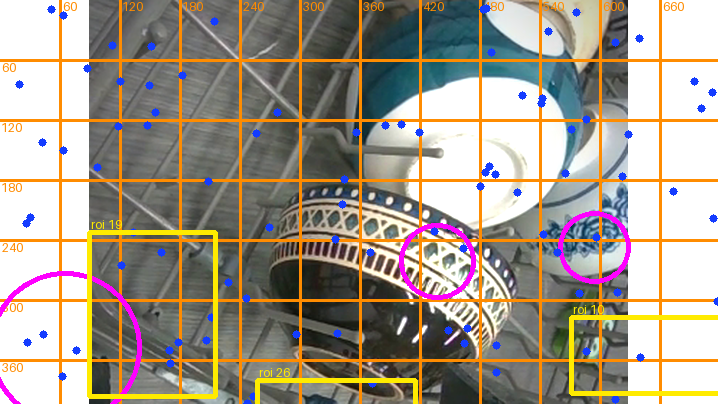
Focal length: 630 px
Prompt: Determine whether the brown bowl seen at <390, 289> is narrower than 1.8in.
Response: no

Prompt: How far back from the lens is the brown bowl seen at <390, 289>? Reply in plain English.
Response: The distance between the lens and the brown bowl seen at <390, 289> is 9.3in.

